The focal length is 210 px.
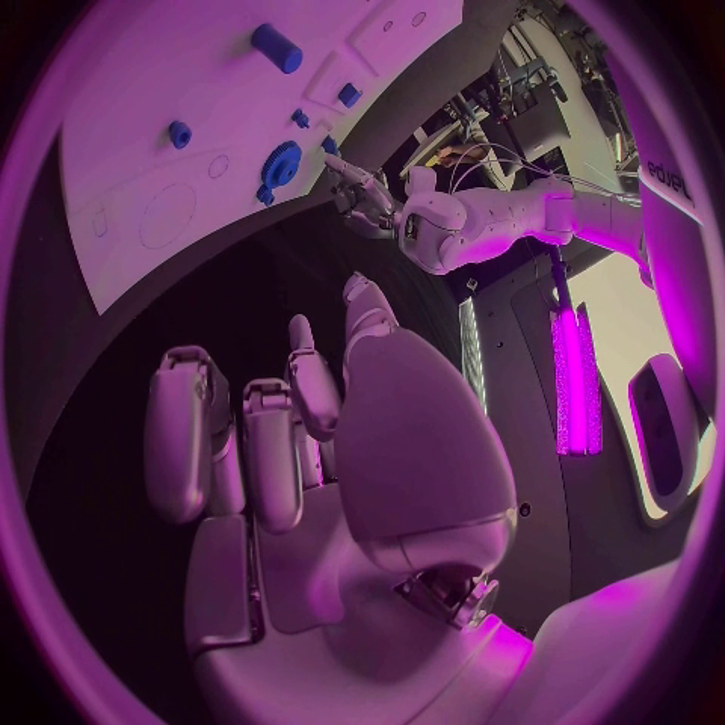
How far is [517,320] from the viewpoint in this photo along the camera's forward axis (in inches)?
66.71

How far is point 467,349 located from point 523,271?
121.8cm

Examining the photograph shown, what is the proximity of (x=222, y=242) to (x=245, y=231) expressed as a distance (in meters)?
0.058

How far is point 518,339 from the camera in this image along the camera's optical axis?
1.595 m

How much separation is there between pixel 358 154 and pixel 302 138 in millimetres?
268

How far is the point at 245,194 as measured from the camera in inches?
8.47

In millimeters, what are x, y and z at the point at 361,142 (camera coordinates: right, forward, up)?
(11, 359, 397)

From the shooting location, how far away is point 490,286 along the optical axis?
219.8 centimetres

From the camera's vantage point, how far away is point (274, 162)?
19.7cm

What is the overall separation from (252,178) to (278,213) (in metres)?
0.203

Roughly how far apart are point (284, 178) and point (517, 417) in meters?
1.792

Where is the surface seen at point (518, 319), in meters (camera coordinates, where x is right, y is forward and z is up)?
(1.666, 1.691, 0.351)

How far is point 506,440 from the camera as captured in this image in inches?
49.03

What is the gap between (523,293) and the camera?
5.890 feet

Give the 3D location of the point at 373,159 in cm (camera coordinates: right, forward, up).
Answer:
(5.2, 51.1, 50.2)

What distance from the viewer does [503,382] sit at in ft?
4.921

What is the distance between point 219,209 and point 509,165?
1626mm

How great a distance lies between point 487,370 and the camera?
5.476ft
